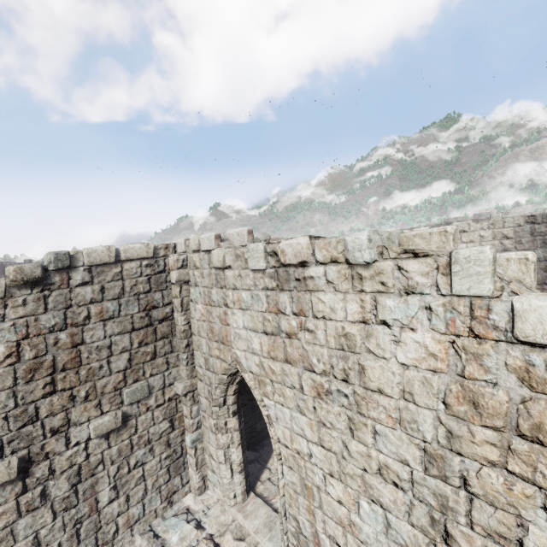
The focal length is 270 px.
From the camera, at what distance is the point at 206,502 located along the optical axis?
23.7 ft

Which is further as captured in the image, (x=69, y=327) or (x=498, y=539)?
(x=69, y=327)

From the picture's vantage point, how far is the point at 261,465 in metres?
8.28

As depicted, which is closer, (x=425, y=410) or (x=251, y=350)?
(x=425, y=410)

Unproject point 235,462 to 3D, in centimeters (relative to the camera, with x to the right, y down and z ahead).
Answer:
(-94, 469, 678)

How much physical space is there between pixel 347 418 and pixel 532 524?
76.3 inches

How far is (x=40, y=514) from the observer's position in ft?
17.6

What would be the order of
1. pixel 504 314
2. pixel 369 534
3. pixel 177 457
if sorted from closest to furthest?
pixel 504 314
pixel 369 534
pixel 177 457

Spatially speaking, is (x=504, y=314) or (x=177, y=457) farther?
(x=177, y=457)

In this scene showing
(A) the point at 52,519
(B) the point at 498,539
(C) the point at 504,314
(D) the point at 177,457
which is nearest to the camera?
(C) the point at 504,314

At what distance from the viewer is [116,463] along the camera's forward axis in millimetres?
6324

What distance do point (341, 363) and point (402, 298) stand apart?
130 centimetres

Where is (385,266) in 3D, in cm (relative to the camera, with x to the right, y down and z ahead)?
(134, -9, 330)

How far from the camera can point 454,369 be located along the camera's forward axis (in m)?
2.85

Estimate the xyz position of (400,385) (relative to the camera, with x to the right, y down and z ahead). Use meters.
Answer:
(1.51, 1.34, 3.26)

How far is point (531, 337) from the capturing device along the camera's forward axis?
2342 millimetres

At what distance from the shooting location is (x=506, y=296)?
2.51m

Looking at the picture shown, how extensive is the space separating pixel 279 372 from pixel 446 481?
260cm

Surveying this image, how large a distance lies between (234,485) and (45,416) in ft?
14.9

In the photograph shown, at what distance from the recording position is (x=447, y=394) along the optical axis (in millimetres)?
2900

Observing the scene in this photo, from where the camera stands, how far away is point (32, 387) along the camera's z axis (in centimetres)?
529

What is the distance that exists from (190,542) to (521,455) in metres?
7.17

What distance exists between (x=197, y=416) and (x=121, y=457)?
1.82m
